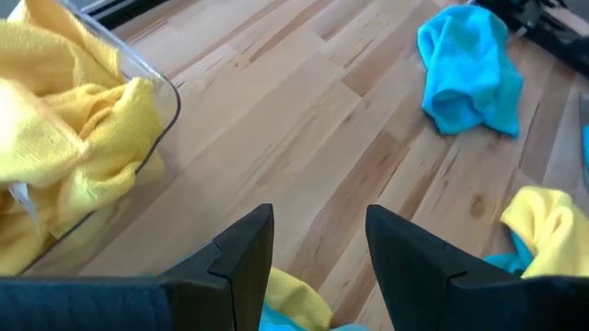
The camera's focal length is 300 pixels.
Q: Moving the yellow towel near x=543, y=216 which way, left or right, would make it less off-centre in the picture?
A: Left
Q: Where would you grab the cloth near x=60, y=147, its right or left side, to pull it out toward the nearest side edge of the image?
A: Left
